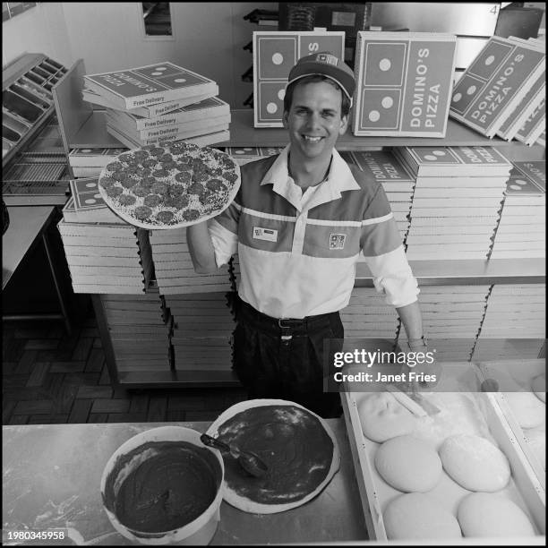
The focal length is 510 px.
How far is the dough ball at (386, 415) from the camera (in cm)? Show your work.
Endpoints: (359, 418), (414, 418)
Real size ≈ 14.8 cm
Size in the image = 414 - 359 = 55 px
Distance from the camera = focal length · real size / size in the image = 510 · 14.8 / 55 = 137.2 cm
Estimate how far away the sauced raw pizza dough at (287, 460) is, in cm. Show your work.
Endpoints: (206, 434), (334, 434)
Real size ≈ 32.5 cm
Size in the image = 334 - 206 = 128 px
Distance from the camera = focal length · real size / size in the image = 510 · 32.5 / 128 = 129.5 cm
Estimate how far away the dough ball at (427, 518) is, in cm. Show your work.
Endpoints: (383, 518), (456, 519)
Real size ≈ 16.5 cm
Size in the image = √((456 - 383)² + (519 - 518)²) = 73 px
Distance from the camera = focal length · real size / size in the image = 510 · 16.5 / 73 = 115.3 cm
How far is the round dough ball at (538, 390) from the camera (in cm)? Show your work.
Endpoints: (544, 374), (544, 403)
Real size ≈ 7.9 cm
Size in the image = 403 - 374 = 29 px
Distance from the camera = focal length · real size / size in the image = 510 · 7.9 / 29 = 138.9 cm
